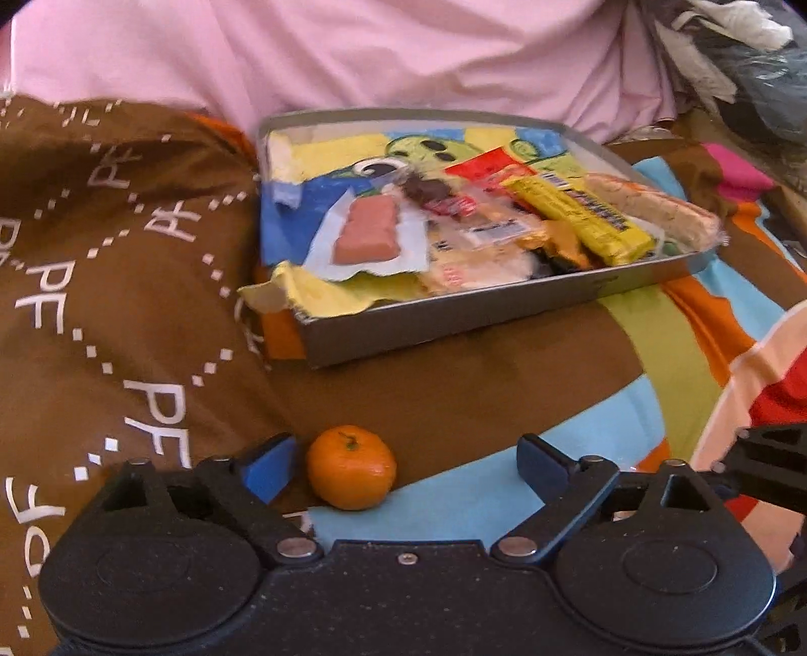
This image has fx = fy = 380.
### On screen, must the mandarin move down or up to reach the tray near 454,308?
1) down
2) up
2

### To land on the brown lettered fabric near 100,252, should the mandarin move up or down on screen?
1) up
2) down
1

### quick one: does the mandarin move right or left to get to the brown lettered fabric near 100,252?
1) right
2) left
2

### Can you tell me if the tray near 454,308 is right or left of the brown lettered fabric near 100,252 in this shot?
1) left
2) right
2

